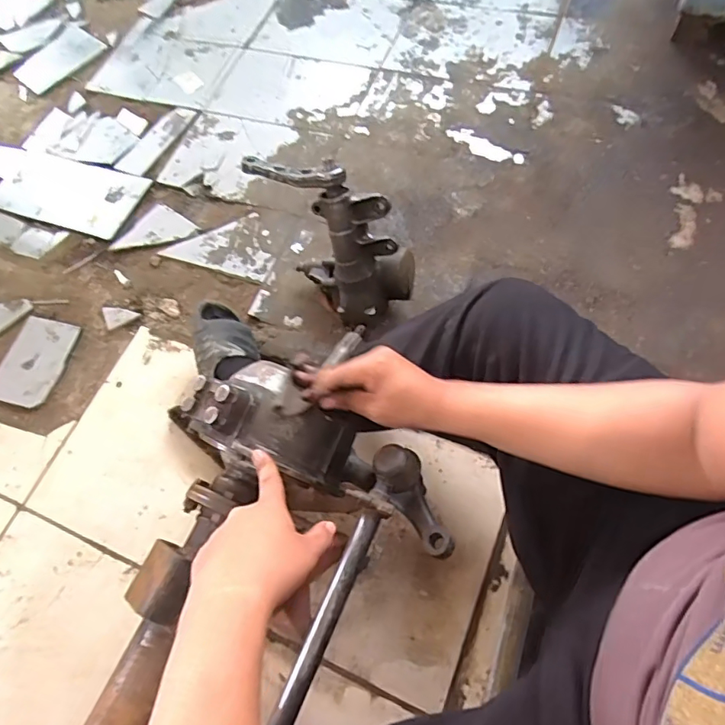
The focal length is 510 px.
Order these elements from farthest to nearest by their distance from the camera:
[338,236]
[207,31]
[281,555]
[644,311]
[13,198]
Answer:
1. [207,31]
2. [13,198]
3. [644,311]
4. [338,236]
5. [281,555]

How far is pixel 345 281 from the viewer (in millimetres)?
882

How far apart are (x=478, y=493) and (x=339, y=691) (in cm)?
36.1

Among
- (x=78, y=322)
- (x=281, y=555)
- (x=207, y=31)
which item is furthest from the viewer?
(x=207, y=31)

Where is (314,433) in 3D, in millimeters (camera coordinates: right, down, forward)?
(-52, 77, 548)

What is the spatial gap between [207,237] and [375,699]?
0.901 metres

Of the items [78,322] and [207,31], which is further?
[207,31]

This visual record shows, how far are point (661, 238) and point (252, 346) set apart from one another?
0.789 m

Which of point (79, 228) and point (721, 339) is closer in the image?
point (721, 339)

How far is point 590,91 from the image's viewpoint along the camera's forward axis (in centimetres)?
111.7

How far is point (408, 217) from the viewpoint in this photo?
3.514ft

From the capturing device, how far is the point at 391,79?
48.41 inches

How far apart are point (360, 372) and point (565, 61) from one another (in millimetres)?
1054

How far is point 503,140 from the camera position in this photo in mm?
1116

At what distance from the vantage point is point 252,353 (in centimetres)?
89.9

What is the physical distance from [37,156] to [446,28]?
103.2cm

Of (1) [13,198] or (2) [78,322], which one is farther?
(1) [13,198]

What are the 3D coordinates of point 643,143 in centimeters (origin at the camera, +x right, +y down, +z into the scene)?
(57.9, -45.0, 104.6)

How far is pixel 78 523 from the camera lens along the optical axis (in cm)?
87.1

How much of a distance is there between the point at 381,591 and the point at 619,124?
1.040 m

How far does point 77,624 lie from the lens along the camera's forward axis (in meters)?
0.805

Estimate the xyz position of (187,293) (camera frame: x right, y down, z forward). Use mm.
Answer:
(-363, -143, 1053)

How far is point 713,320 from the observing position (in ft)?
2.879
